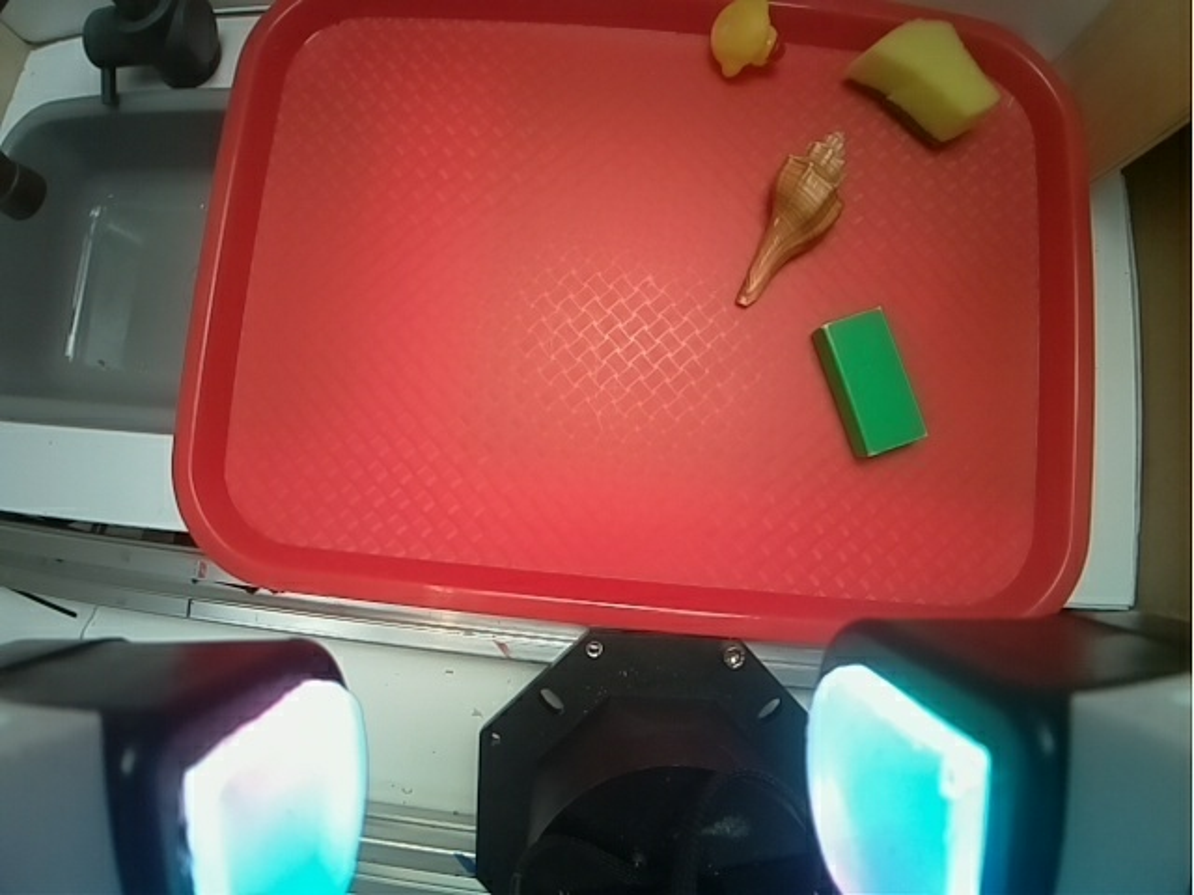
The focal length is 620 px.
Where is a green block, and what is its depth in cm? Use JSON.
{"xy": [872, 383], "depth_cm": 26.6}
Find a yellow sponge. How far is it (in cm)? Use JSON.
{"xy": [924, 79], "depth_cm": 26.4}
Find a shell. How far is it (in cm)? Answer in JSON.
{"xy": [801, 213], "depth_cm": 26.3}
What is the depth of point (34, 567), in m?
0.29
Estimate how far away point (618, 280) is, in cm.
28.6
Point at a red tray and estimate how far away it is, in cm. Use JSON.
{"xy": [469, 562], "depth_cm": 27.9}
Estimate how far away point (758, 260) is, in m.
0.28
